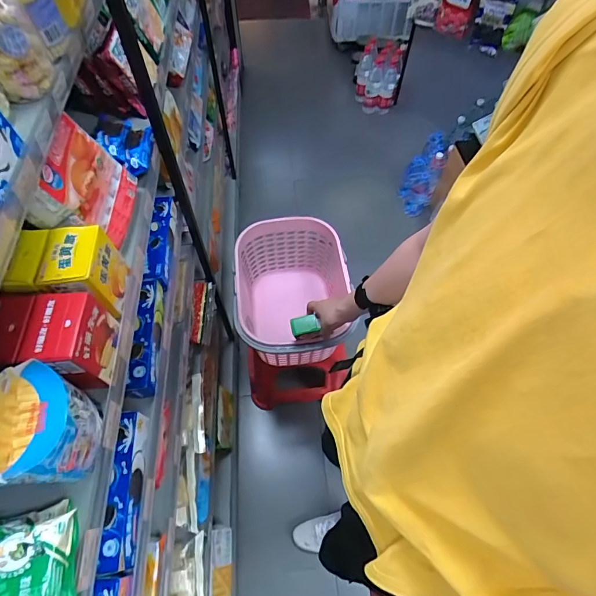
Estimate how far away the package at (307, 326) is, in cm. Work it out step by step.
Edges: (291, 330), (319, 321)
Actual size: about 6.9 cm
Size in pixels = sqrt((319 - 291)^2 + (330 - 321)^2) = 29 px
Focal length: about 390 px
Distance = focal length * actual size / size in pixels = 390 * 6.9 / 29 = 92.8 cm
